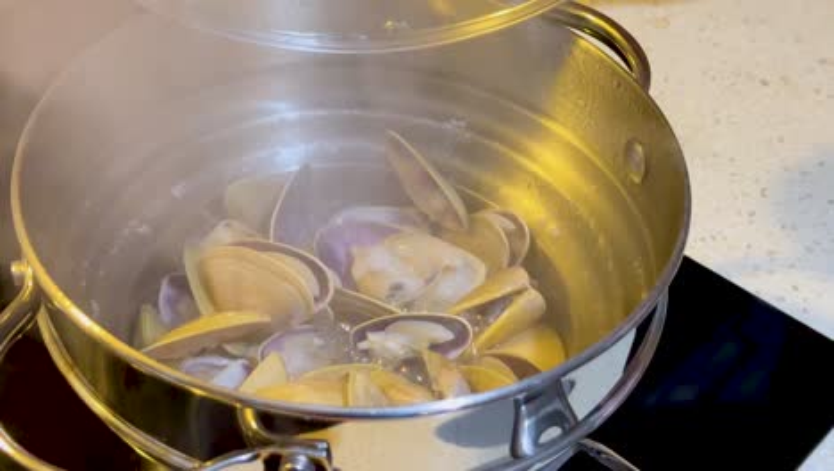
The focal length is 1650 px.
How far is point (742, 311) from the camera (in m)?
0.563
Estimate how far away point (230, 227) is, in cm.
57.3
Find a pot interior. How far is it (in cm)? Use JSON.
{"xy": [335, 120], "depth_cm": 61.9}
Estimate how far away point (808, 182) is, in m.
0.605
